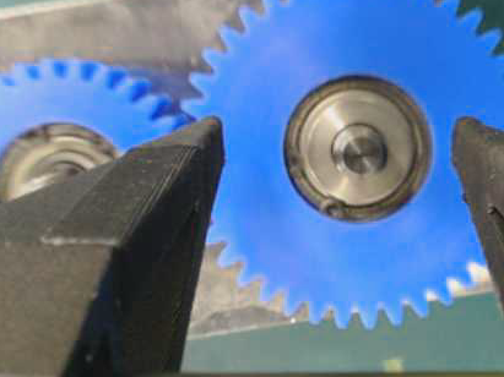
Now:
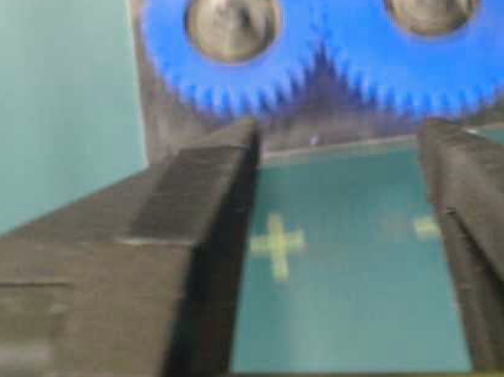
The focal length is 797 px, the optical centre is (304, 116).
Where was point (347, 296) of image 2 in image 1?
out of view
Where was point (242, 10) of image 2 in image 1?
hidden
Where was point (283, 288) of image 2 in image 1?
out of view
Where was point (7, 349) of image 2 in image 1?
on the gripper
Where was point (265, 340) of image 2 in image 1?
out of view
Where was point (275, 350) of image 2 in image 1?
out of view
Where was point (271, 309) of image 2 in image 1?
out of view
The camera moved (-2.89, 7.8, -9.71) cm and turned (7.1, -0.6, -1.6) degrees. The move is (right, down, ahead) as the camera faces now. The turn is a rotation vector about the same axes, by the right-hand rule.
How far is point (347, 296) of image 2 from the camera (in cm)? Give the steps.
In image 1: out of view, so can't triangulate
Estimated depth ~ 33.2 cm
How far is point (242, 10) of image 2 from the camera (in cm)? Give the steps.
In image 1: hidden, so can't triangulate
Estimated depth ~ 27.5 cm
